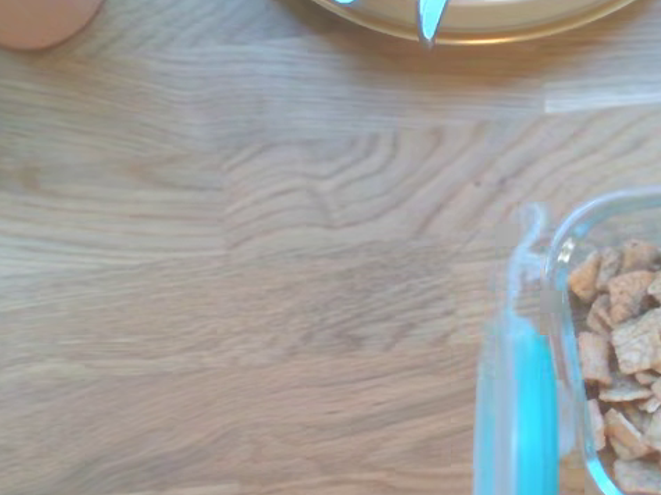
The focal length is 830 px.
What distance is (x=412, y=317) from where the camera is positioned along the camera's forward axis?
36.8cm

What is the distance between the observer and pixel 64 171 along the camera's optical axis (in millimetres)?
392

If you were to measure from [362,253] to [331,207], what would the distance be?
0.026 m

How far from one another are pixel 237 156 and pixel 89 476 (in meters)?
0.157

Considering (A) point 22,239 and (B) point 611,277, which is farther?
(A) point 22,239

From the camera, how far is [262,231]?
38.1cm

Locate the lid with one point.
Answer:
(515, 448)

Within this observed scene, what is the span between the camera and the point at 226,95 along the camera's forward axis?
39.6cm

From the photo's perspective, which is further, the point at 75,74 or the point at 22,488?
the point at 75,74

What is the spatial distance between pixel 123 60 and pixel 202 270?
110 millimetres

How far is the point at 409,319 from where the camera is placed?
1.209 feet

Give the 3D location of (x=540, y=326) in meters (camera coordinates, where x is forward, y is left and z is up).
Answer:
(0.363, -0.091, -0.034)

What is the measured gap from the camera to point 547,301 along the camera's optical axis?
12.81 inches

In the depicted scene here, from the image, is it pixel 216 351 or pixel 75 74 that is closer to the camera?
pixel 216 351

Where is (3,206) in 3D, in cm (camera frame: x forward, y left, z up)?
(39.0, 15.1, 1.9)

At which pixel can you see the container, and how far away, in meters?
[653,364], 0.329 meters

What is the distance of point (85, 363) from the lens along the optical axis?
1.221ft

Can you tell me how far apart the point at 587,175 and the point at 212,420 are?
0.200m

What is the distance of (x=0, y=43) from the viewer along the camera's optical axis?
0.402 meters
